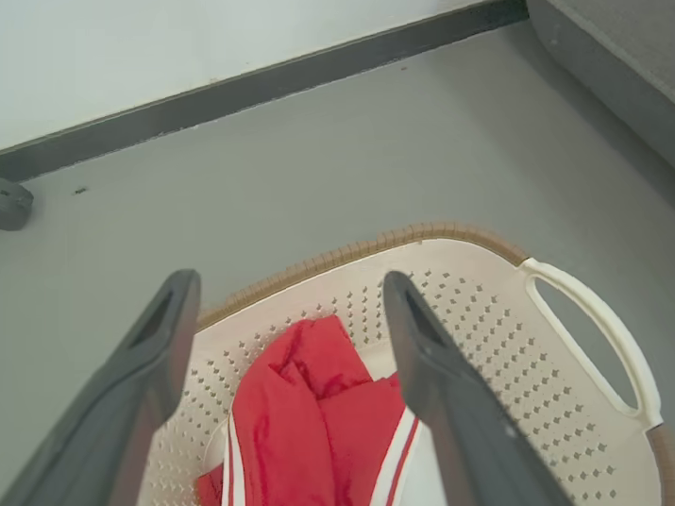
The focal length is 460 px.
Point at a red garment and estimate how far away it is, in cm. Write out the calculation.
Pixel: (300, 499)
Edges: (227, 436), (400, 480)
Size in the image = √((400 - 227)² + (480 - 436)²) = 179 px
Actual size ≈ 11.5 cm
Distance from the camera = focal length · actual size / size in the image = 460 · 11.5 / 179 = 29.6 cm
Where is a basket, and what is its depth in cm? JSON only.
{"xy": [599, 438], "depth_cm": 27.5}
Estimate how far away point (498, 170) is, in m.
0.517
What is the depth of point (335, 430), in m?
0.301
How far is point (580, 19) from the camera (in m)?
0.469
